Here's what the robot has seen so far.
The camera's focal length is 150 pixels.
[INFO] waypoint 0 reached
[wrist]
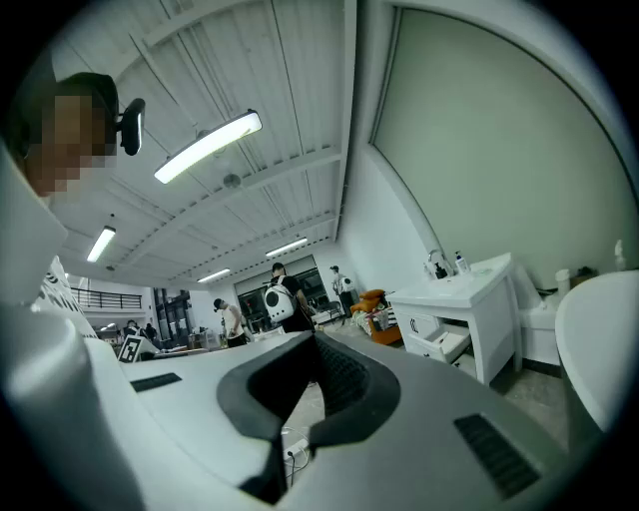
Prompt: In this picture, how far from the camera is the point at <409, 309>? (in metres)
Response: 1.07 metres

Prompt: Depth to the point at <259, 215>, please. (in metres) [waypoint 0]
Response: 2.87 metres

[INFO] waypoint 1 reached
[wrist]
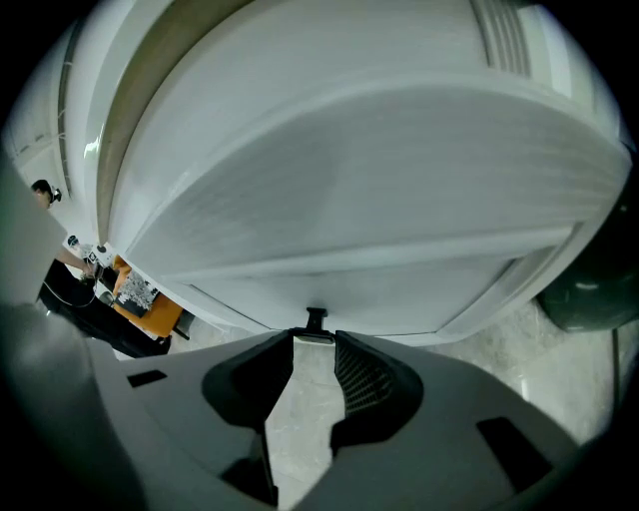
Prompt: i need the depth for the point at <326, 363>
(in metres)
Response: 0.52 metres

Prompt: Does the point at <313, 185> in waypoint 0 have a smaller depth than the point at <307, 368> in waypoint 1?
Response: no

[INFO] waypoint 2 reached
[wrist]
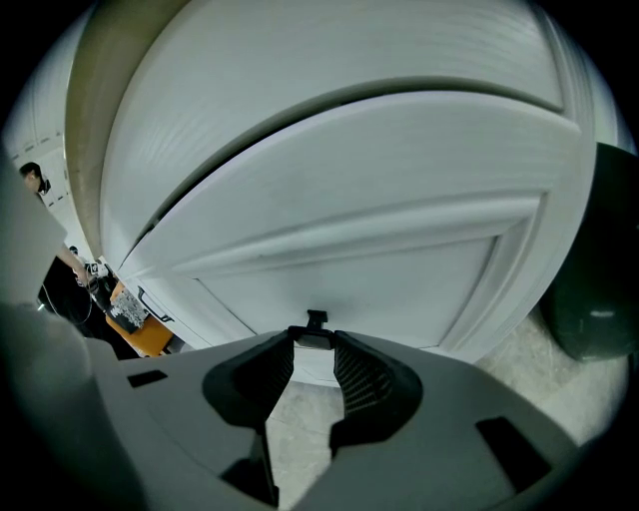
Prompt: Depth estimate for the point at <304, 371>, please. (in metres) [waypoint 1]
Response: 0.52 metres

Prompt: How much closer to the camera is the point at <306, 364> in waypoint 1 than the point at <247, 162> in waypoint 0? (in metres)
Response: 1.14 metres

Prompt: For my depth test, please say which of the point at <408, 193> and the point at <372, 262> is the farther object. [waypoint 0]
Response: the point at <372, 262>

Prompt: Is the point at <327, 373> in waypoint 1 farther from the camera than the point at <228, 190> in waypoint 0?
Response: no

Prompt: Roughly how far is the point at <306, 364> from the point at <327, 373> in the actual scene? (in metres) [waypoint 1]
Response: 0.10 metres

